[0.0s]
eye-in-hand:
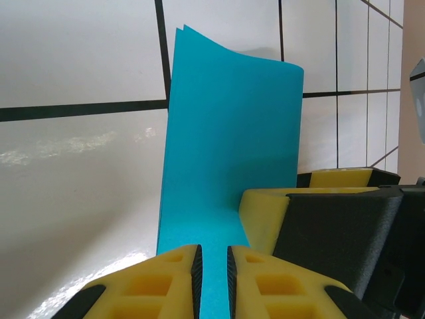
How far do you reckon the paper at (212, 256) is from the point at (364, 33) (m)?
0.311 m
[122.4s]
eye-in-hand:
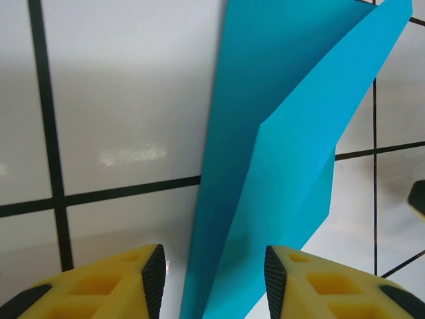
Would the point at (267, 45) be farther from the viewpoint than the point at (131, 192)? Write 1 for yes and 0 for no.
1
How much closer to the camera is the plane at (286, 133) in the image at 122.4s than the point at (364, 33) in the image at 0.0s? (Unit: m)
0.208 m
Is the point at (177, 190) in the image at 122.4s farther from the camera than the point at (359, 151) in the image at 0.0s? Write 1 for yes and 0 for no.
0
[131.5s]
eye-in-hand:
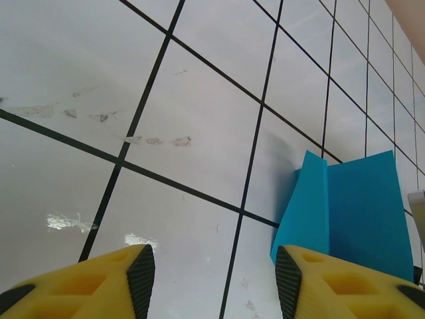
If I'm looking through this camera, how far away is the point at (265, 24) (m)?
0.260 m
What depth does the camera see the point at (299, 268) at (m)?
0.072 m
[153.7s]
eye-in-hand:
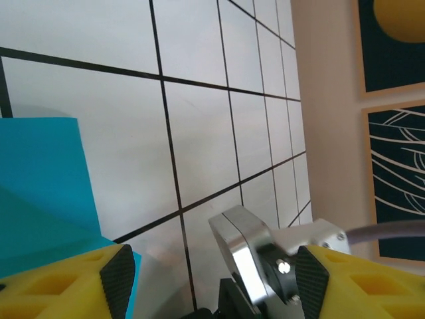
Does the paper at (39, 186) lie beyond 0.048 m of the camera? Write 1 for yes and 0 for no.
1
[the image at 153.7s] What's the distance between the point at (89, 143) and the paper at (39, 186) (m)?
0.035 m
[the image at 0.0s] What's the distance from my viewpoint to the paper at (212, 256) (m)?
0.141 m
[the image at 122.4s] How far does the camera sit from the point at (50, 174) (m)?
0.089 m
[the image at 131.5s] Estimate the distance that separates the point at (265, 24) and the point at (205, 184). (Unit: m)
0.179 m
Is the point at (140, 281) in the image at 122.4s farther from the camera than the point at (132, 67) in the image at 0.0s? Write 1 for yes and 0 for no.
0
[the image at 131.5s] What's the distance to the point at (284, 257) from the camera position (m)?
0.085 m
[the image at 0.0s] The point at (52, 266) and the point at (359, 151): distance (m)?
0.327 m
